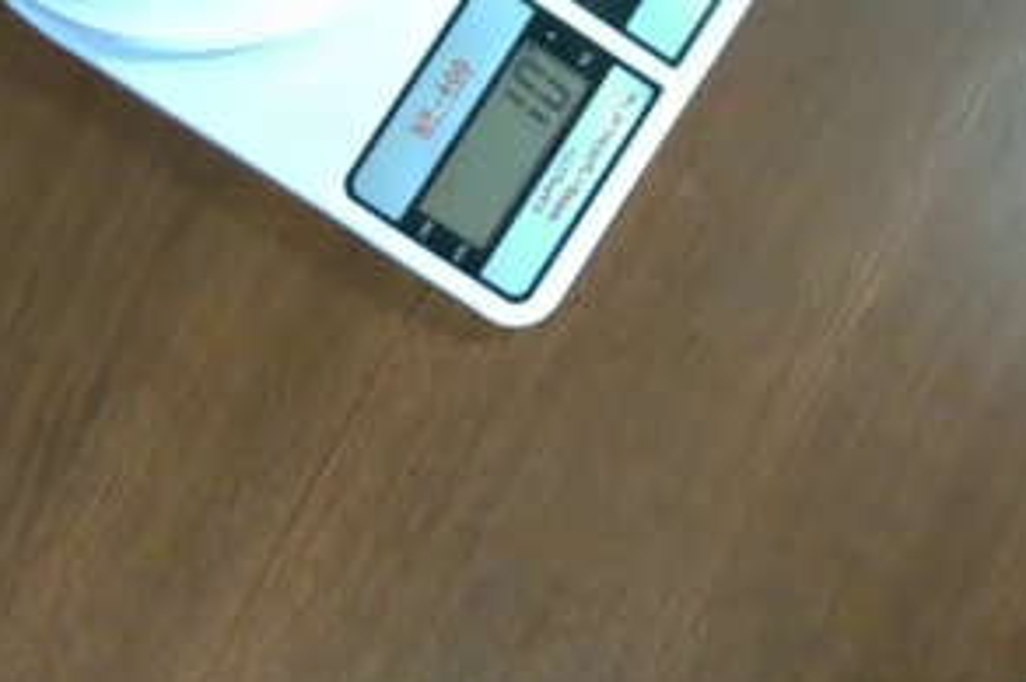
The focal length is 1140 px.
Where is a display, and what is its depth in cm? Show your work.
Position in the image: (537, 96)
Edge pixels: (448, 230), (561, 61)
Size in pixels = sqrt((561 - 448)**2 + (230 - 61)**2) = 203 px
True size ~ 5.2 cm
Depth = focal length * true size / size in pixels = 1140 * 5.2 / 203 = 29.2 cm
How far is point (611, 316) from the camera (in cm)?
30.6
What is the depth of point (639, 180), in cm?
30.8
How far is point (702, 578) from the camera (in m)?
0.302
